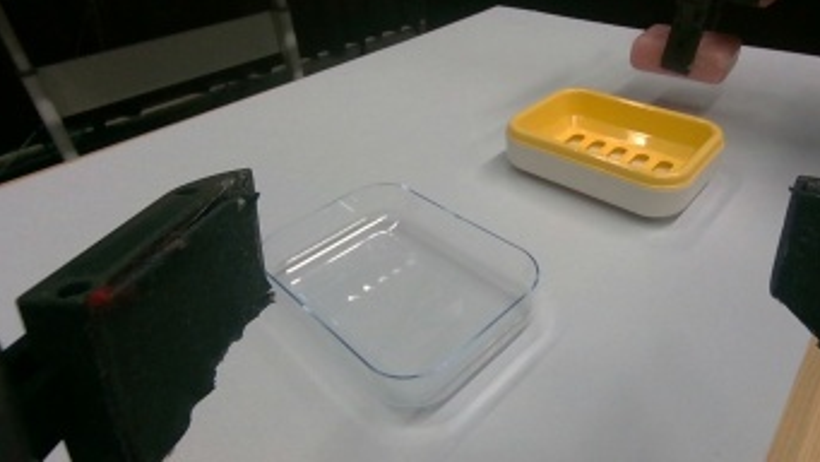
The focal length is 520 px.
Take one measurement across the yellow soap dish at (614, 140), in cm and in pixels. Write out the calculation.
Physical span ≈ 13.2 cm
Edges: (508, 122), (707, 177)
Span in the image = √((707 − 508)² + (177 − 122)²) = 206 px
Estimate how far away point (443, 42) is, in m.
0.650
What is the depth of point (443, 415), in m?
0.217
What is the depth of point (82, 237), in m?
0.339
